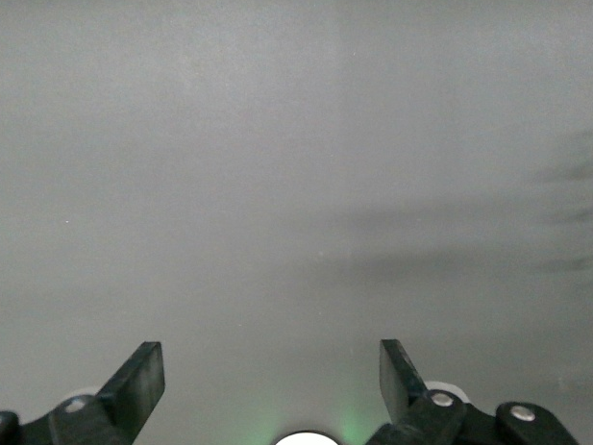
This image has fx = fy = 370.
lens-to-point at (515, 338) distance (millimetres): 615
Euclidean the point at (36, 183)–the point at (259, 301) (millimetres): 387
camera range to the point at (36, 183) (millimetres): 562
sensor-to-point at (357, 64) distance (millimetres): 510
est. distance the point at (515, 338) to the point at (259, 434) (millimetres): 478
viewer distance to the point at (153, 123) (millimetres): 536
